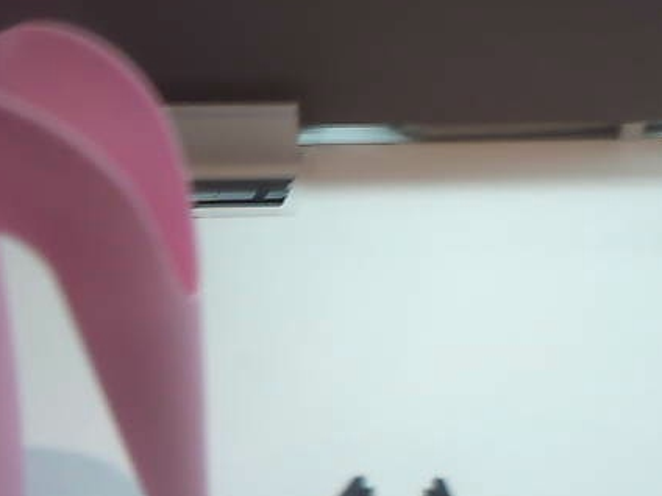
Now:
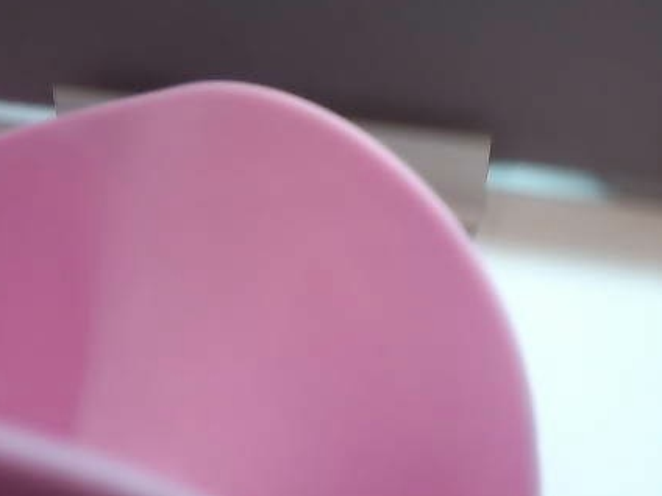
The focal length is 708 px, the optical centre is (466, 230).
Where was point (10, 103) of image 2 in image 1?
out of view
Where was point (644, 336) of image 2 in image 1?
[430, 227]
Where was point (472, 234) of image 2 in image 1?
[291, 179]
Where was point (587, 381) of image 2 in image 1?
[386, 261]
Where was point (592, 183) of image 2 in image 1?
[389, 131]
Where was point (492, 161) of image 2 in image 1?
[302, 119]
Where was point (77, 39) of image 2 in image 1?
out of view
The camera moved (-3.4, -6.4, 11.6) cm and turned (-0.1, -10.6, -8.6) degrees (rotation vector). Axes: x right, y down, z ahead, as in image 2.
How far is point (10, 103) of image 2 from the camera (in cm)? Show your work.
Same point in image 1: out of view, so can't triangulate
Estimated depth ≈ 62.5 cm
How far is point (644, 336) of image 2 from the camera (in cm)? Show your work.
Same point in image 1: (430, 227)
Lens distortion: small
With the camera's turn undone = (430, 227) rotated by (0.1, 10.6, 8.6) degrees = (562, 230)
Parallax in y = 230 - 336 = -106 px
Pixels from centre = 230 - 230 = 0 px
Depth = (focal length · move down - pixels from centre · move ahead) / parallax = (708 · (-6.4) - 0 · 11.6) / (-106) = (-4531.2 - 0) / (-106) = -4531.2 / (-106) = 42.7 cm
